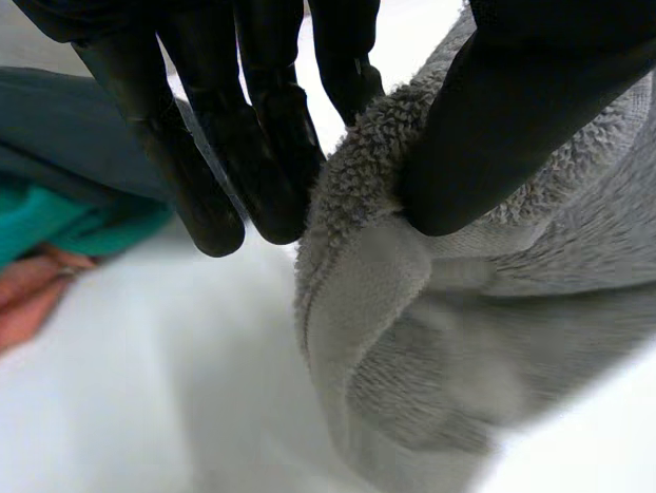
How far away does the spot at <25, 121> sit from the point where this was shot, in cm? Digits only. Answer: 24.3
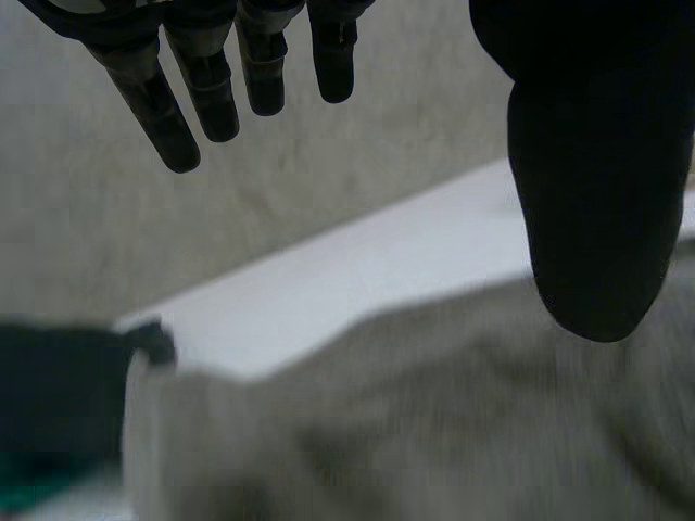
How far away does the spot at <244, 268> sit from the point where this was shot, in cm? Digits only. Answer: 72.6
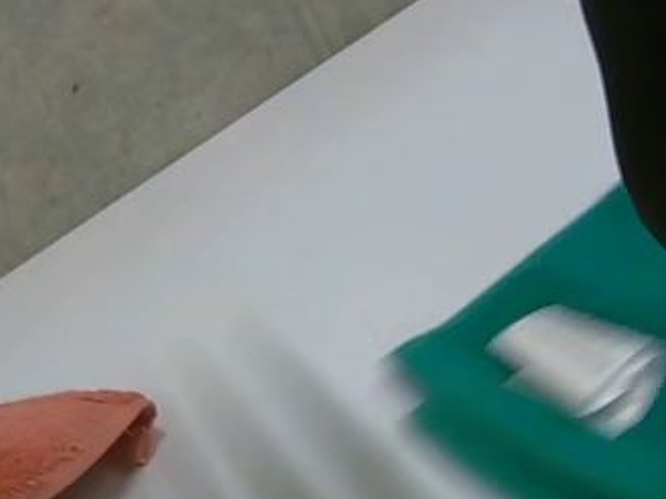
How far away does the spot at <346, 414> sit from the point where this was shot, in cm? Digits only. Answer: 29.8
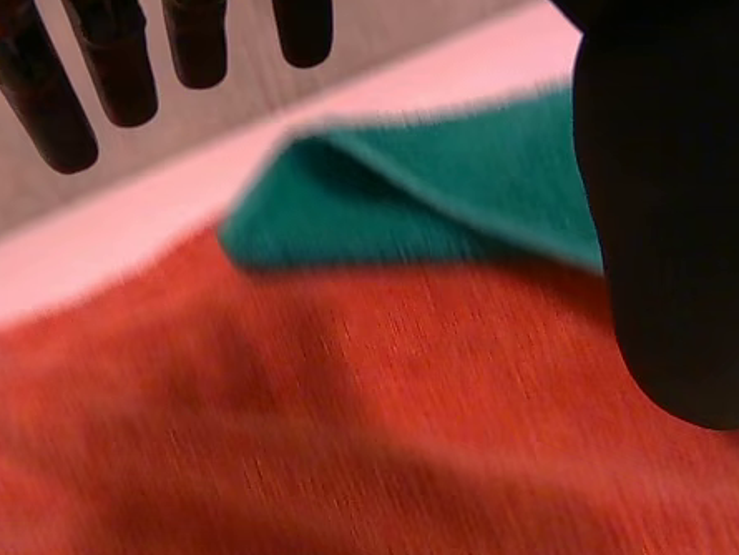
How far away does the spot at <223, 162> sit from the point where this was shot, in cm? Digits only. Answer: 60.5
